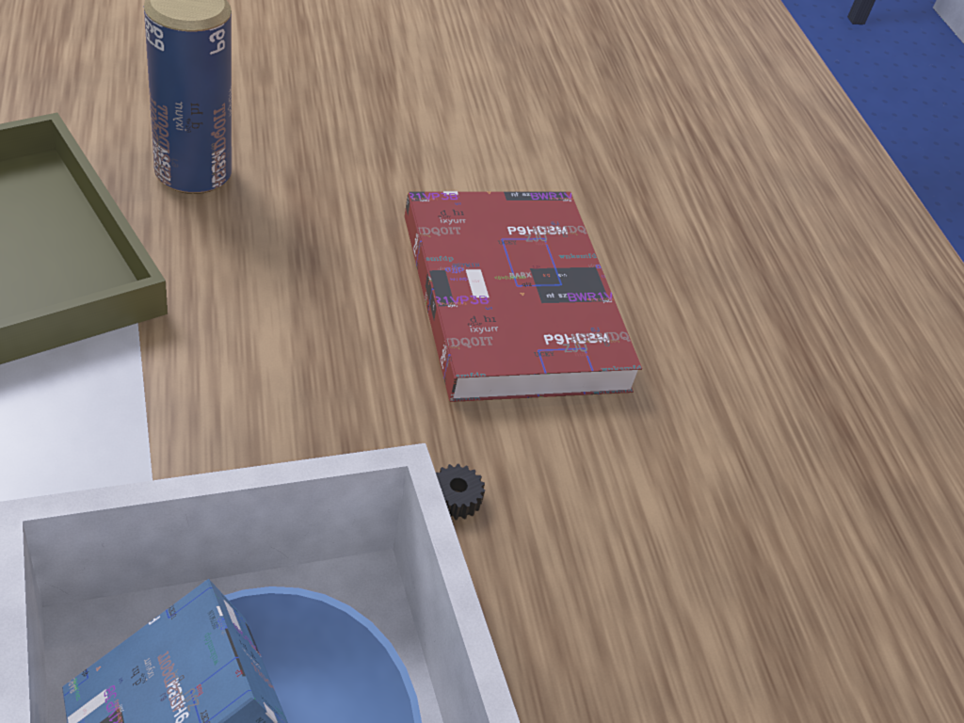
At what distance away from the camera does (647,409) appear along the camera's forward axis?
2.295ft

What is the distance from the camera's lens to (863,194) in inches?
35.65

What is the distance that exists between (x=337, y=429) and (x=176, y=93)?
246 millimetres

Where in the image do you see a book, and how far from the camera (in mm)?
[517, 297], 719 mm

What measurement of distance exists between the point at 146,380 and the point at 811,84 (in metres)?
0.67

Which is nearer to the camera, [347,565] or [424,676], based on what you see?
[424,676]

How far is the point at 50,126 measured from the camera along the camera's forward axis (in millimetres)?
760

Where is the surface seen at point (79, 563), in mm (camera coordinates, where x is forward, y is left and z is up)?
(521, 189, -95)

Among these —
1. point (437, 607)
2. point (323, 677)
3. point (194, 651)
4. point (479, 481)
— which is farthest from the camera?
point (479, 481)

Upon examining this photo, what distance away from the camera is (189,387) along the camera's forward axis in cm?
65.3

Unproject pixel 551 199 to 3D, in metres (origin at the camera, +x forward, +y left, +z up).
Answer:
(0.796, -0.050, 0.117)

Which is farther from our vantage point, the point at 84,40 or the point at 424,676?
the point at 84,40

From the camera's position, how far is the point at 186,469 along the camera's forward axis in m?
0.61

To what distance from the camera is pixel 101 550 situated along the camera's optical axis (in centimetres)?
51.9

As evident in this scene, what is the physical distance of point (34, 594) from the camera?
1.651ft

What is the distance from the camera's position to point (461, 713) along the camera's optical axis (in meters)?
0.50

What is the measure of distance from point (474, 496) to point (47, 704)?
0.24 m

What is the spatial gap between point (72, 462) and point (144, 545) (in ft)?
0.34
